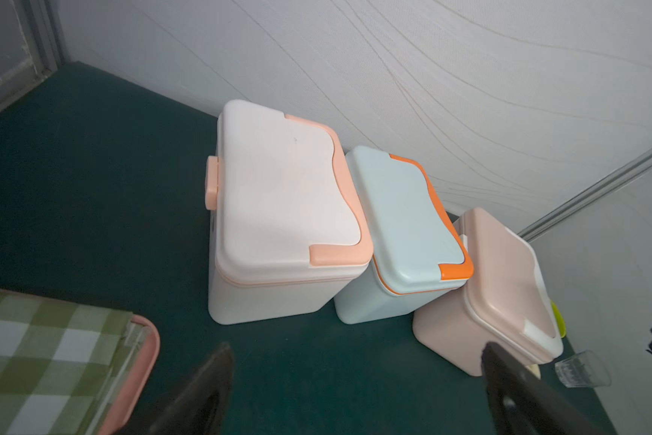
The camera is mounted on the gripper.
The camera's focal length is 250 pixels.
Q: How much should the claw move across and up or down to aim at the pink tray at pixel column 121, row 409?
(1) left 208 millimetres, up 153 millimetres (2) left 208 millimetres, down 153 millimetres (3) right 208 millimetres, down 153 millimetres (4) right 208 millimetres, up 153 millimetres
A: 2
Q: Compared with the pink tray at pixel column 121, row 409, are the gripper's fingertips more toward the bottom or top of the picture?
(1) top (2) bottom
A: 1
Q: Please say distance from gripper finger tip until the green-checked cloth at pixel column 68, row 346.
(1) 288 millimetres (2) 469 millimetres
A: 1
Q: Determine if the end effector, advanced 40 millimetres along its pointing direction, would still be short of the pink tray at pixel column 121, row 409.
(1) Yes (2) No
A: 1
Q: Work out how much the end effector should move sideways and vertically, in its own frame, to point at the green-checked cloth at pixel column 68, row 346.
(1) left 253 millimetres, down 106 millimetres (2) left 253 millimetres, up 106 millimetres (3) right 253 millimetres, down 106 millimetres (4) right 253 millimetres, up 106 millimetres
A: 1
